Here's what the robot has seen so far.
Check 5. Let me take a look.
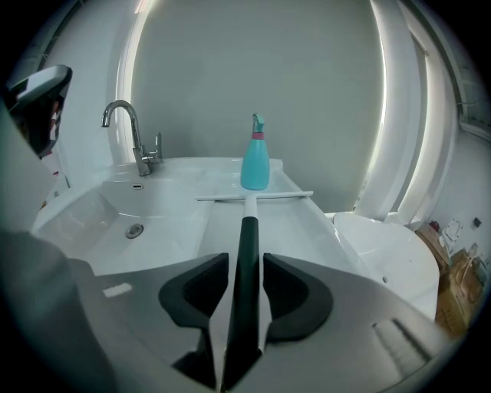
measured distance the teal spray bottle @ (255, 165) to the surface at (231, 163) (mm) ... 148
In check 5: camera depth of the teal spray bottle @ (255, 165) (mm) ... 293
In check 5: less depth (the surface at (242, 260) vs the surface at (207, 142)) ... surface at (242, 260)
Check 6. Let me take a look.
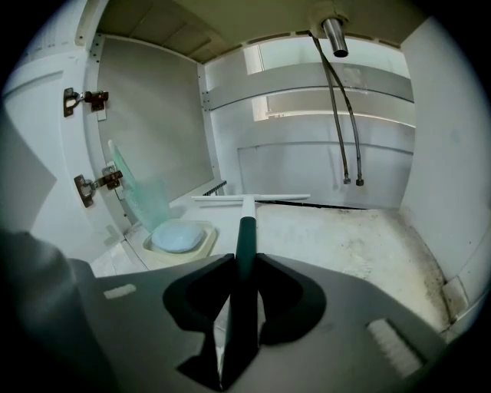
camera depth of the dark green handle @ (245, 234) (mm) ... 121
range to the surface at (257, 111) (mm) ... 370
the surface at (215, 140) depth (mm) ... 485
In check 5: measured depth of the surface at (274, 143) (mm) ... 505
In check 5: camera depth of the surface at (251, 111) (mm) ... 437
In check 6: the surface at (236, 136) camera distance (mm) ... 441
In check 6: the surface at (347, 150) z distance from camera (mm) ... 298
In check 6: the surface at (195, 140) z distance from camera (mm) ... 392
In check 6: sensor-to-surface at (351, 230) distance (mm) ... 138
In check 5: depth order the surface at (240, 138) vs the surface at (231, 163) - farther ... surface at (240, 138)
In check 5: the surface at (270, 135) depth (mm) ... 487
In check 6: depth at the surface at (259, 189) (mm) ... 504
